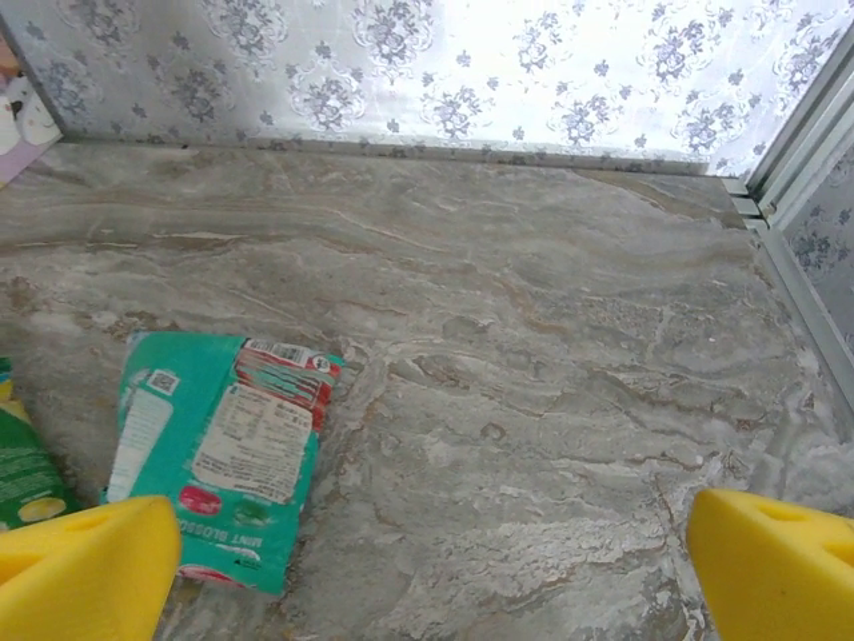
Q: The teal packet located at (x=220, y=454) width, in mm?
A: My estimate is 92 mm.
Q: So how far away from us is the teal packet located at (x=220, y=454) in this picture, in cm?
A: Approximately 24.9 cm.
